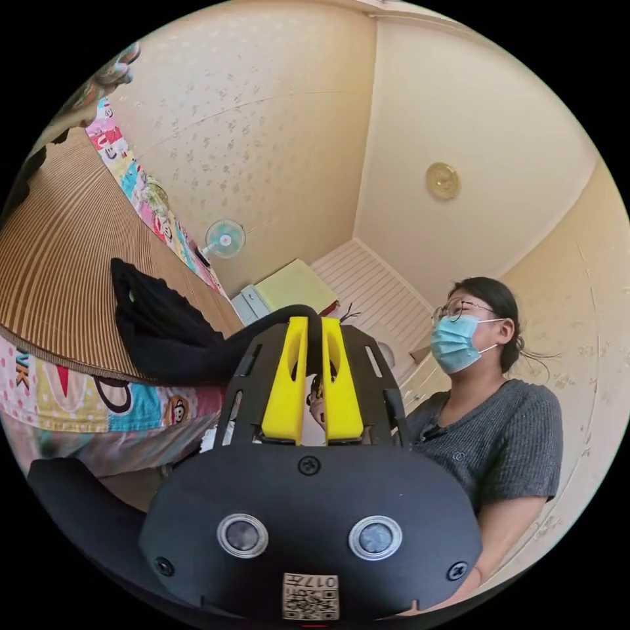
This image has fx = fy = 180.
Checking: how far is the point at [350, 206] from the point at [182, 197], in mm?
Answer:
~2401 millimetres
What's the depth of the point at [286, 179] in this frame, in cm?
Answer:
Maybe 163.6 centimetres.
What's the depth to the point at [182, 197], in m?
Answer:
The camera is 1.126 metres from the point at [182, 197].
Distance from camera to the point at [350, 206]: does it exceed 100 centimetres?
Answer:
Yes
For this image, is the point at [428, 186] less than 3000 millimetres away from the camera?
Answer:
Yes
